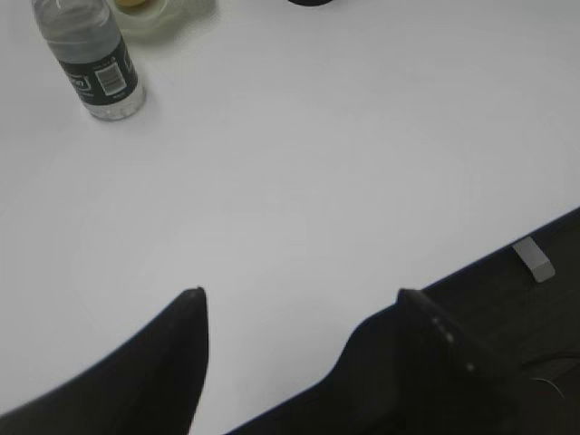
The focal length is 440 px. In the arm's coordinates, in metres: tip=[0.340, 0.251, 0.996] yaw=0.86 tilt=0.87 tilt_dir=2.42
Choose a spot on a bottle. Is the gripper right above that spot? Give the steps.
Bottle: at (79, 29)
Spot straight below the gripper: (287, 398)
Offset right in the image ≈ -0.170 m
Offset up in the image ≈ 0.259 m
Image right, in the arm's axes = (cos(yaw), sin(yaw)) = (cos(0.86), sin(0.86)) = (0.652, 0.758)
Image up, in the arm's axes = (-sin(yaw), cos(yaw)) = (-0.758, 0.652)
Move = offset right * image right + offset up * image up = -0.170 * (0.652, 0.758) + 0.259 * (-0.758, 0.652) = (-0.307, 0.040) m
Target = tip + move = (0.340, 0.251) + (-0.307, 0.040) = (0.033, 0.291) m
Distance to move = sqrt((-0.307)^2 + 0.040^2) = 0.310 m
Lined up (within 0.02 m)? 0.310 >= 0.02, so no
